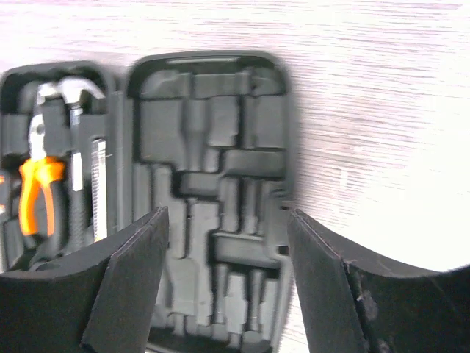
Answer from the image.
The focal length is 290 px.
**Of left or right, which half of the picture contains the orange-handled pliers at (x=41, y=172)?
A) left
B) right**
A

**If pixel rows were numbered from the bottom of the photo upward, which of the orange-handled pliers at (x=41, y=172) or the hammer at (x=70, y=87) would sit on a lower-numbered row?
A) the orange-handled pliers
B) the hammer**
A

